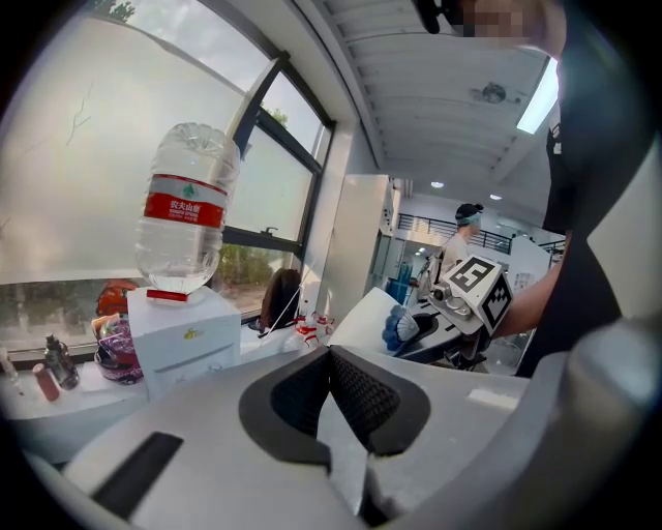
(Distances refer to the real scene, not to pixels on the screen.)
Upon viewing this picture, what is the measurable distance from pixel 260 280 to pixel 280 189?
0.811 meters

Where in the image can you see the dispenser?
(187,337)

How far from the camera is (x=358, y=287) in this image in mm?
1350

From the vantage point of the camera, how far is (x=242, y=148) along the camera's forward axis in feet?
2.471

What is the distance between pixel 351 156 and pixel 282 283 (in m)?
1.451

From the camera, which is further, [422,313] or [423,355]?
[422,313]

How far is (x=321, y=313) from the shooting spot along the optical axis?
1.506 metres

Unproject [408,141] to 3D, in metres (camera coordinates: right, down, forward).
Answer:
(1.163, -1.837, 1.816)

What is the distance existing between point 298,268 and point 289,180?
85.1 centimetres

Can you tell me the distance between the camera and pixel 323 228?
1510 mm

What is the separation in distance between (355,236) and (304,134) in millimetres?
1187

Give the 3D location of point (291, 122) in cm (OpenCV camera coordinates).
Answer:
(-34.8, -128.8, 110.2)

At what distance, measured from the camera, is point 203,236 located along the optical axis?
12.74 inches

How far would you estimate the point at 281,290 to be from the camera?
46.83 inches

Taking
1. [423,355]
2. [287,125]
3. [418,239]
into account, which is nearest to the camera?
[423,355]

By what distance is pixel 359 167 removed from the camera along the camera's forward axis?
1.718 metres

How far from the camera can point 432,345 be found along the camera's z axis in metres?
0.156

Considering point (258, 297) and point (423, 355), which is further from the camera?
point (258, 297)
